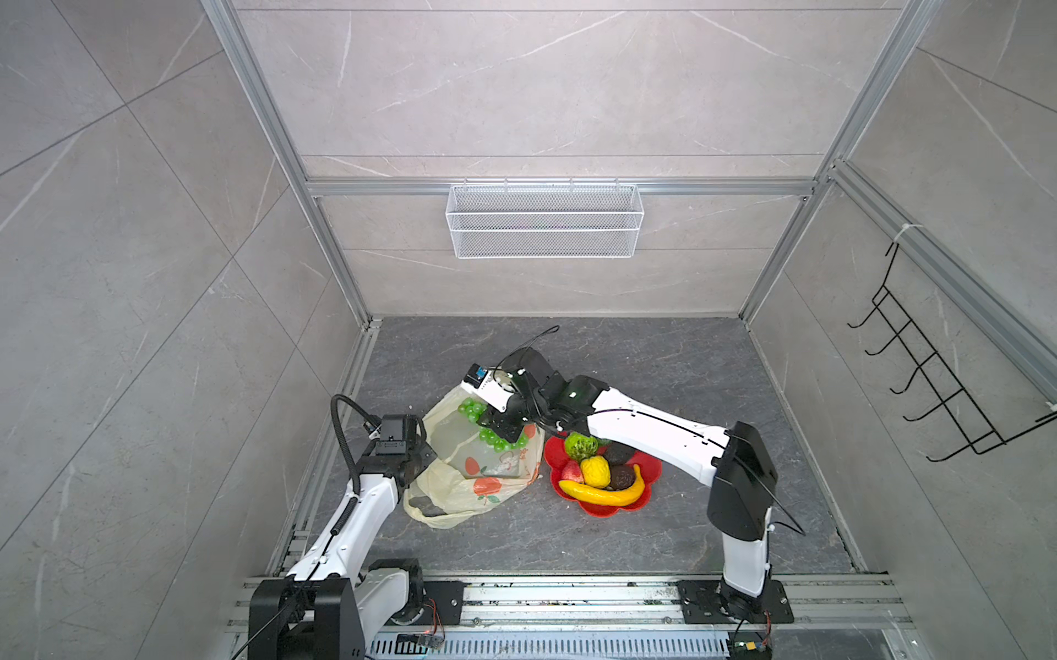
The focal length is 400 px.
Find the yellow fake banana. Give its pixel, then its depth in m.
(618, 498), 0.812 m
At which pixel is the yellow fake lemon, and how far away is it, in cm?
(595, 471), 85.8 cm
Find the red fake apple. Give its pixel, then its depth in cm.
(571, 471), 86.3 cm
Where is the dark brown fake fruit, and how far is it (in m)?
(622, 477), 0.852 m
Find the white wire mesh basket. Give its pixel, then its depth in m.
(505, 218), 0.921 m
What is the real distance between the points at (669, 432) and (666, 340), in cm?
70.7
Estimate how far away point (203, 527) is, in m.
0.679
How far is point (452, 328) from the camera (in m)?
1.208
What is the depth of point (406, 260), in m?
1.114
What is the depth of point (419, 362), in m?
1.123
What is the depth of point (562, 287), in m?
1.190
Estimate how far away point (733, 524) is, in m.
0.500
